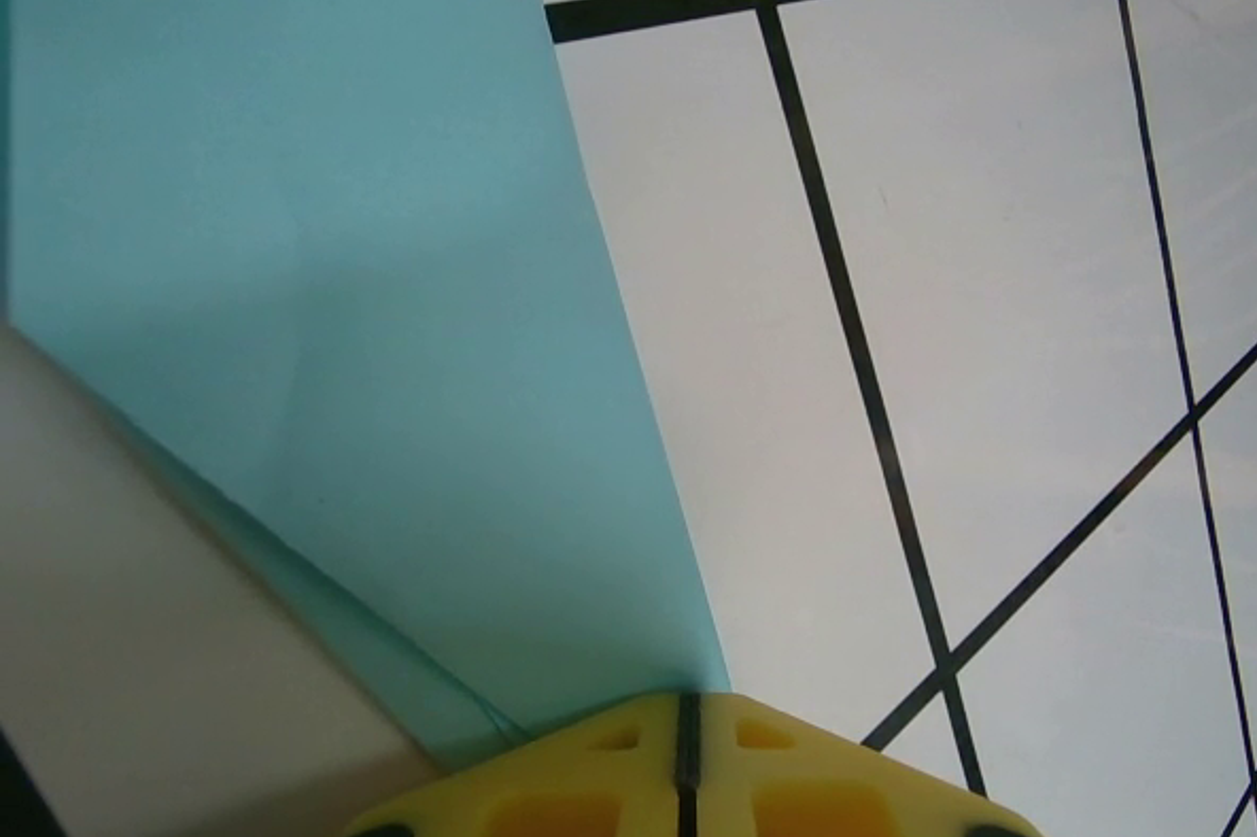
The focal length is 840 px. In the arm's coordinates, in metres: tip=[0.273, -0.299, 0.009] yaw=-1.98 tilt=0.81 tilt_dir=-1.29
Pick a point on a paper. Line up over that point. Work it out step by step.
Paper: pixel (304, 230)
Spot straight below the gripper: (669, 725)
Offset right in the picture ≈ -0.040 m
Offset up in the picture ≈ 0.050 m
Picture right, in the arm's axes = (cos(yaw), sin(yaw)) = (cos(-1.98), sin(-1.98)) = (-0.398, -0.917)
Picture up, in the arm's axes = (-sin(yaw), cos(yaw)) = (0.917, -0.398)
Move = offset right * picture right + offset up * picture up = -0.040 * (-0.398, -0.917) + 0.050 * (0.917, -0.398) = (0.062, 0.017) m
Goal = tip + move = (0.273, -0.299) + (0.062, 0.017) = (0.335, -0.282) m
Distance to move = sqrt(0.062^2 + 0.017^2) = 0.064 m
Already lined up (within 0.02 m)? 0.064 >= 0.02, so no
